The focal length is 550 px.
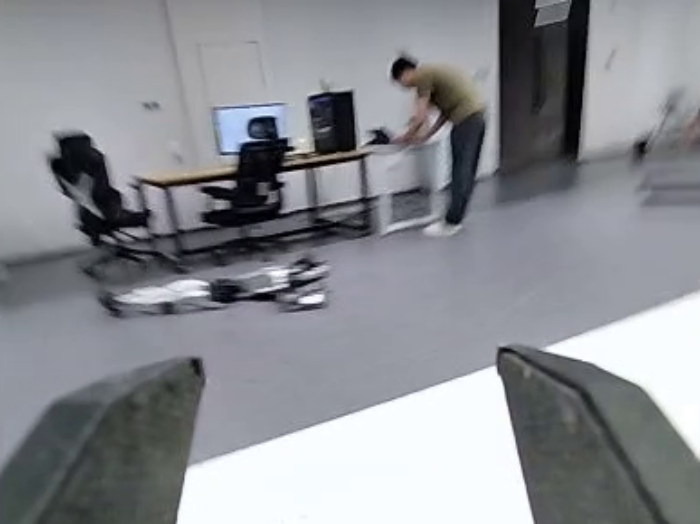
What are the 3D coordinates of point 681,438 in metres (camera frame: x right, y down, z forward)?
(0.039, 0.021, 0.065)

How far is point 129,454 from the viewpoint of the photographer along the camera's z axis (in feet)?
0.226

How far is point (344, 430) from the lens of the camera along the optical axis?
19.69 inches

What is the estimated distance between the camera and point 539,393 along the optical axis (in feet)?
0.264

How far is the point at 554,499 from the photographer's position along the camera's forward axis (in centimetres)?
7.5

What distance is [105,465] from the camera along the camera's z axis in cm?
6.3

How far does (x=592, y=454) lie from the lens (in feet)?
0.216

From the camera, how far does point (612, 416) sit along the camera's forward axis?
0.067 meters

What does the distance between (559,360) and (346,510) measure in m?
0.365

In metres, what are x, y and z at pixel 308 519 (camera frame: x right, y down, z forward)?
(-0.031, 0.195, 0.390)

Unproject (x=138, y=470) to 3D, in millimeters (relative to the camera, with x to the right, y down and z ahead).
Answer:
(-29, 29, 71)

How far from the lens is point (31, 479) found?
56 millimetres

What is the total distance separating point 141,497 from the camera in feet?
0.233
